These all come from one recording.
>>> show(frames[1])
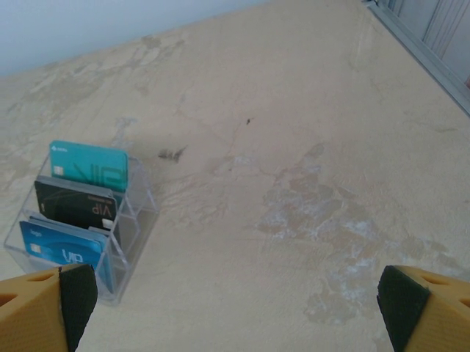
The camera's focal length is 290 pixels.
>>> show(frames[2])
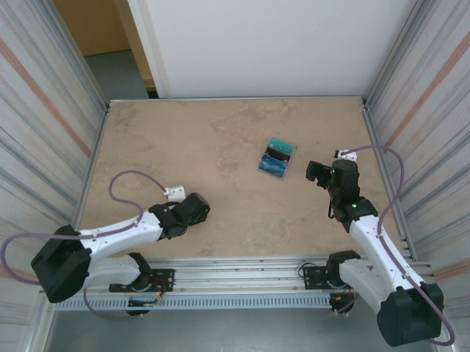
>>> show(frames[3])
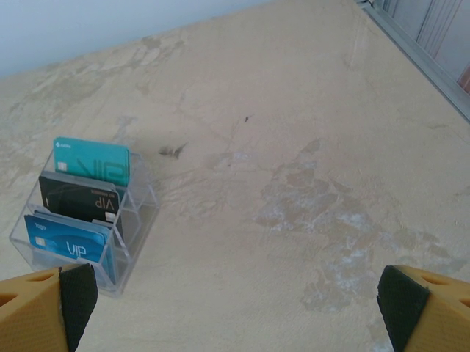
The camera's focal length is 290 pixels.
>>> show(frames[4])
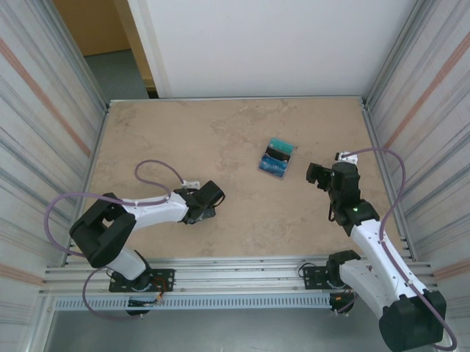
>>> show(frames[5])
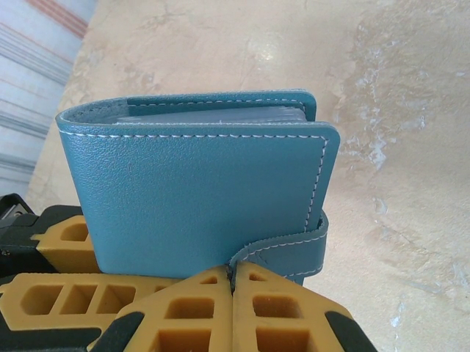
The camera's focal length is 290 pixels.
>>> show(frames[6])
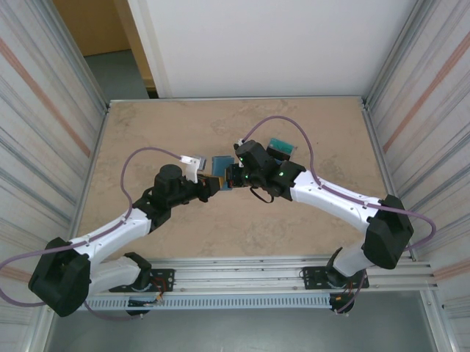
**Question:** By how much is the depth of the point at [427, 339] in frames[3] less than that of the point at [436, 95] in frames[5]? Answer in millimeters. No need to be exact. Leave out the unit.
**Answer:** 166

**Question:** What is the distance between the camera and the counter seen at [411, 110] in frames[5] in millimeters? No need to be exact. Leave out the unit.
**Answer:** 244

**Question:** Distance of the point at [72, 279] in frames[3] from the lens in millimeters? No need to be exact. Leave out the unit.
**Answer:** 84

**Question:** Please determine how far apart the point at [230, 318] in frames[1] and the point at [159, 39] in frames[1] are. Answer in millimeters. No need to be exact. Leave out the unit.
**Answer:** 432

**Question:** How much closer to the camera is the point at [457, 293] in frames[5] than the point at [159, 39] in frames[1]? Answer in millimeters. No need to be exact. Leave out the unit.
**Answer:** 268

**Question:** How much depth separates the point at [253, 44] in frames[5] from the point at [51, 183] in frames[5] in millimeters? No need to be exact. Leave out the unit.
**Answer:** 144

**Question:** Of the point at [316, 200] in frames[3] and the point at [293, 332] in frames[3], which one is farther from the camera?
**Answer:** point at [316, 200] in frames[3]

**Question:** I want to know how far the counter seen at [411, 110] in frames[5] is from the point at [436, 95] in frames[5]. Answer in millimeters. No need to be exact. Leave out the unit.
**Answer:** 21

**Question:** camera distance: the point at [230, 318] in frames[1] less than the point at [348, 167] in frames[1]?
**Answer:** yes

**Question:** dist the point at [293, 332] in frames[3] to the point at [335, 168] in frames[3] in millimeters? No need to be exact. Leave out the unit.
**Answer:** 159

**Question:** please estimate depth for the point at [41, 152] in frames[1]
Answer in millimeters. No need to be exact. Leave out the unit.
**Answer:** 376

